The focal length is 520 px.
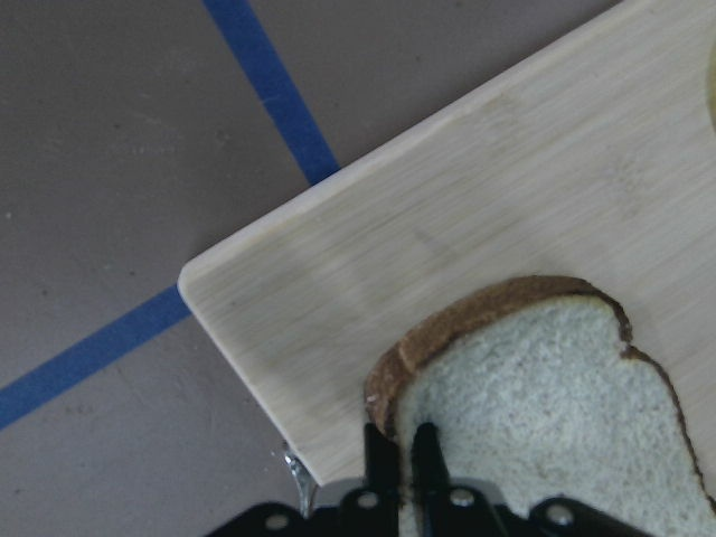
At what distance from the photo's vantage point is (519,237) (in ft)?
0.49

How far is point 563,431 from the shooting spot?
150 millimetres

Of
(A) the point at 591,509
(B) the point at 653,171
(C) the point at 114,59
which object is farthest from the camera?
(B) the point at 653,171

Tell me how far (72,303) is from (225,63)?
77 mm

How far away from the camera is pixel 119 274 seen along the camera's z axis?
141mm

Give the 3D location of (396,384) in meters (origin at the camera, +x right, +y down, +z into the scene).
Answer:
(0.009, 0.032, 0.139)

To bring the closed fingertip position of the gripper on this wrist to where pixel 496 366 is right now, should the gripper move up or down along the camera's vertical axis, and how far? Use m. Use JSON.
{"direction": "up", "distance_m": 0.033}

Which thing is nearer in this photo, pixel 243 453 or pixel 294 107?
pixel 294 107

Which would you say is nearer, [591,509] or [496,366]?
[591,509]

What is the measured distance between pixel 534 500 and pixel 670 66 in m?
0.13

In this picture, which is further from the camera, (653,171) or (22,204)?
(653,171)

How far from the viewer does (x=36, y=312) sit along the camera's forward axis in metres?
0.14

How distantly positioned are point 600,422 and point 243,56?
14.3 centimetres

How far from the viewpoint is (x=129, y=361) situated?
14.8 centimetres

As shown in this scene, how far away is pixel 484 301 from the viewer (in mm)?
145

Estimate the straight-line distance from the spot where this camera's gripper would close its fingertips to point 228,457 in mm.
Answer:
53

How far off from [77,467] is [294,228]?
0.321 feet

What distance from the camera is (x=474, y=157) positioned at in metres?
0.14

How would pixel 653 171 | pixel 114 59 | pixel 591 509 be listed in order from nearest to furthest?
pixel 591 509
pixel 114 59
pixel 653 171

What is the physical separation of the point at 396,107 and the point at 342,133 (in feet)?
0.06

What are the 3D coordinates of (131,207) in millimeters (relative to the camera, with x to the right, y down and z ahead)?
(-62, -15, 138)

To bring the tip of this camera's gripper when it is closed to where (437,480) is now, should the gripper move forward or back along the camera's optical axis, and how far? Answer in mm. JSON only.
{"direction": "back", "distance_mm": 36}

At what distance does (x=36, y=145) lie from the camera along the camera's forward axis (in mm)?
129

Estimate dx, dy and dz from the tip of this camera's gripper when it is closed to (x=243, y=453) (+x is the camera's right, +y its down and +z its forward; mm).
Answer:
(-49, -1, 3)

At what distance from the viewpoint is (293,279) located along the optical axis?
0.14 meters

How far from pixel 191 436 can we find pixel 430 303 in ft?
0.27

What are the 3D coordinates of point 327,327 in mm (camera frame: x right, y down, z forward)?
(-10, 17, 143)
